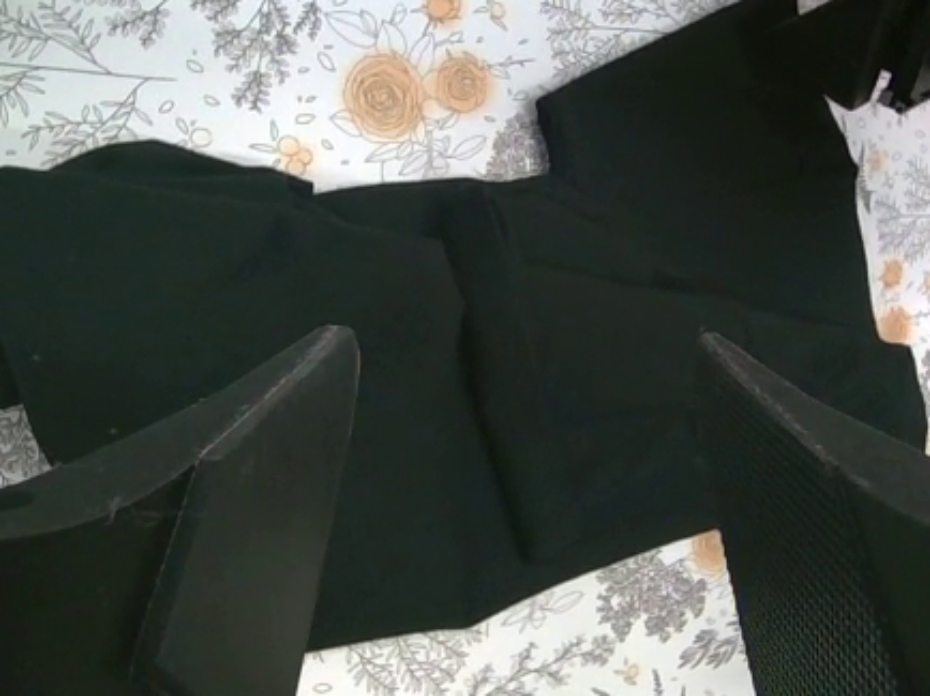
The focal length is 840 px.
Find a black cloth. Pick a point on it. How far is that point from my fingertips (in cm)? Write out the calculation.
Where the fingertips would meet: pixel (517, 349), depth ~ 14.9 cm
Black cloth: pixel (530, 315), depth ~ 40.1 cm
Ahead = object depth - fingertip depth = 40.1 - 14.9 = 25.2 cm
Right of the fingertips ~ 0.4 cm
Down from the fingertips ~ 1.4 cm
Distance = sqrt(ahead**2 + right**2 + down**2) = sqrt(25.2**2 + 0.4**2 + 1.4**2) = 25.2 cm
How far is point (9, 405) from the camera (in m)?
0.300
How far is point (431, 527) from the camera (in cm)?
38.6
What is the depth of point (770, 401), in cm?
10.8
